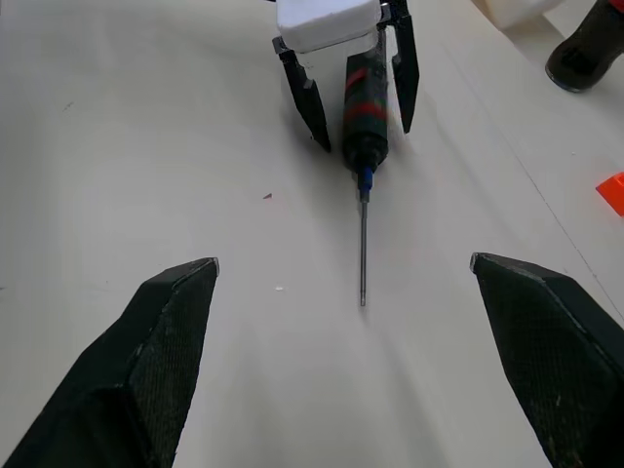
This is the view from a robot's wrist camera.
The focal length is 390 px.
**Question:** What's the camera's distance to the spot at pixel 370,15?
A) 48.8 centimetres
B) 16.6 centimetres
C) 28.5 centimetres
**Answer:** B

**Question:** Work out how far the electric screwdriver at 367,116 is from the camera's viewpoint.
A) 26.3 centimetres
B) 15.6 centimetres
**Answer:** A

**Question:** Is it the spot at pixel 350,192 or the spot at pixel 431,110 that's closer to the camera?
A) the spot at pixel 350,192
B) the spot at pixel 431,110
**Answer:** A

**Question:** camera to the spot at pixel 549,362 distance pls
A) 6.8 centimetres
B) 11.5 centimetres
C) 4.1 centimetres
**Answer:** A

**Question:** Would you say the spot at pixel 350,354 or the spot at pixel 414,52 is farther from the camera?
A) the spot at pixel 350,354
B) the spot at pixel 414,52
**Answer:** B

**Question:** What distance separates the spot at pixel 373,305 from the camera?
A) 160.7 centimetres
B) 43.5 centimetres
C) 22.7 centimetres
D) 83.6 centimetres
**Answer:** C

